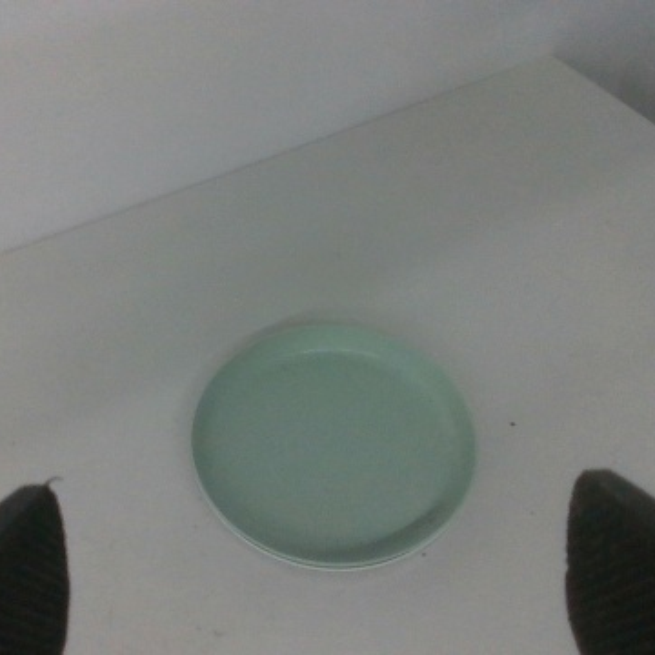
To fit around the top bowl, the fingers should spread 7.4 inches.
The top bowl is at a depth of 22.2 inches.
